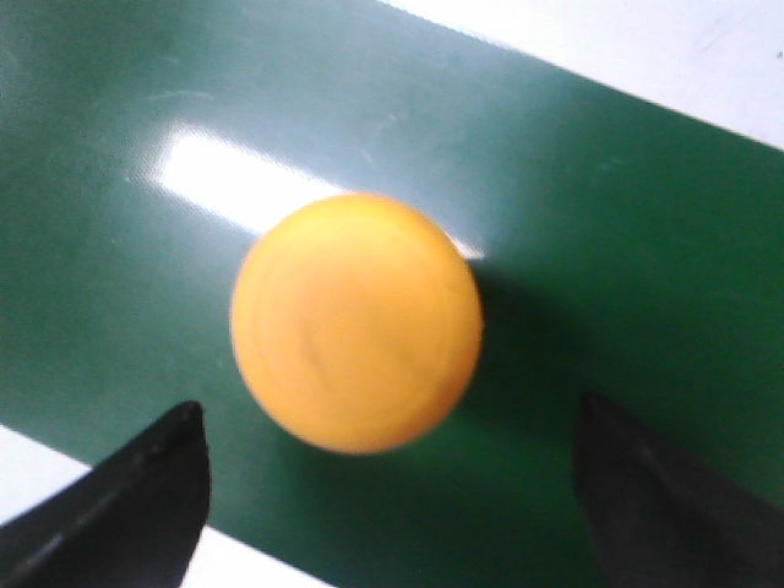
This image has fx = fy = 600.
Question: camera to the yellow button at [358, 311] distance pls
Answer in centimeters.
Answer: The depth is 9.6 centimeters.

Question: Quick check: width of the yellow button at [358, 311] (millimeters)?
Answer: About 41 millimeters.

